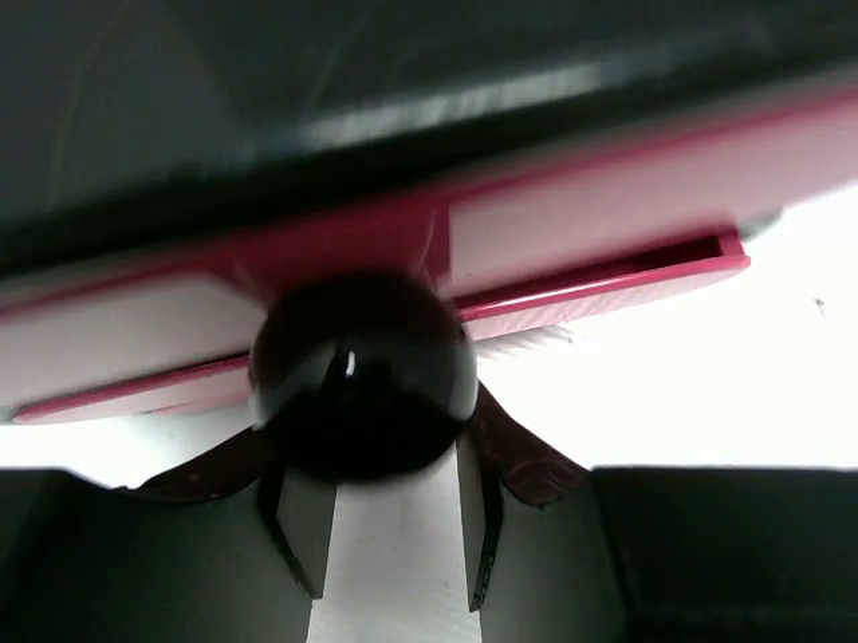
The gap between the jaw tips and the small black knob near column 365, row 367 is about 0.08 meters.
